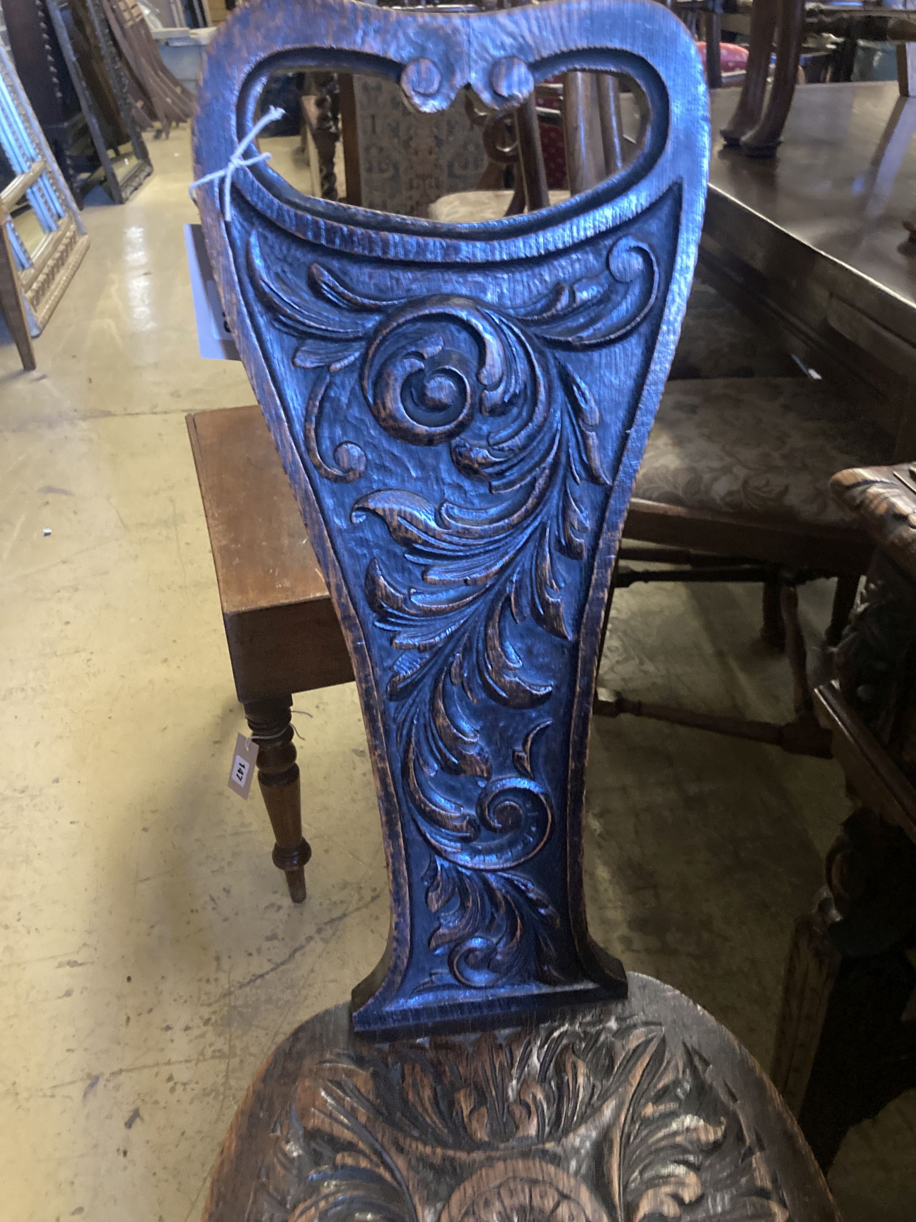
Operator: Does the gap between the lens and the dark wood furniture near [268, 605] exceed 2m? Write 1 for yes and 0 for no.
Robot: 0
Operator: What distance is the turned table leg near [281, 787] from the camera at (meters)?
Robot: Approx. 1.287m.
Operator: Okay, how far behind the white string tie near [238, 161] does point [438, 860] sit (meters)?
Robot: Approx. 0.146m.
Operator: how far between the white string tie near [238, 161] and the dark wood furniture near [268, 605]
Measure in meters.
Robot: Approx. 0.497m.
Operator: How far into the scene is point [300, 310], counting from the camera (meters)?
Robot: Approx. 0.721m.
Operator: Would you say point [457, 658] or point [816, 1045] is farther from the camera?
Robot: Point [816, 1045].
